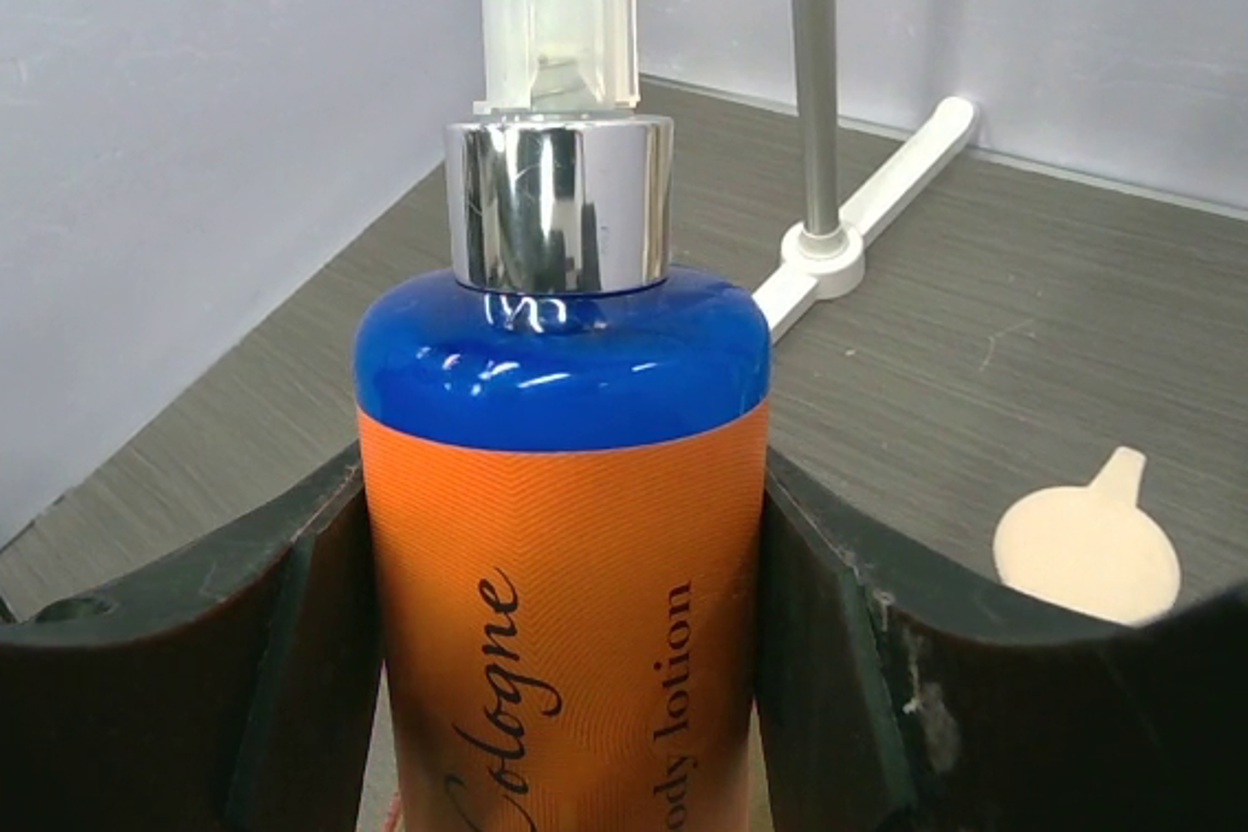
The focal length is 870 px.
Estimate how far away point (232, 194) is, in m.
0.768
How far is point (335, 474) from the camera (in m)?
0.122
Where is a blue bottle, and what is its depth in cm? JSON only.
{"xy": [564, 388], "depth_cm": 9.1}
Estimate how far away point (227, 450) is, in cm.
68.0
